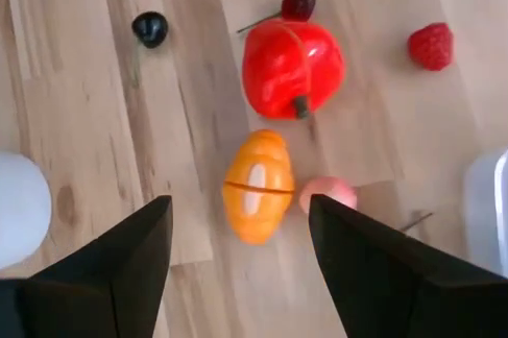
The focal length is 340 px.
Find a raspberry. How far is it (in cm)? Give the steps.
Position in the image: (431, 46)
Edge pixels: (430, 24), (430, 70)
Size in pixels = 70 - 24 = 46 px
Physical size ≈ 2.6 cm
Depth = focal length × physical size / size in pixels = 340 × 2.6 / 46 = 19.2 cm
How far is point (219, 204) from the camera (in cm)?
23.8
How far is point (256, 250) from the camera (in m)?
0.231
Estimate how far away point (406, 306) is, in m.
0.061
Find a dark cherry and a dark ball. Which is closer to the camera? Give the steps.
Dark cherry: pixel (297, 4), depth ≈ 21.2 cm
Dark ball: pixel (149, 28), depth ≈ 23.5 cm
Comparison: 21.2 < 23.5
Answer: dark cherry
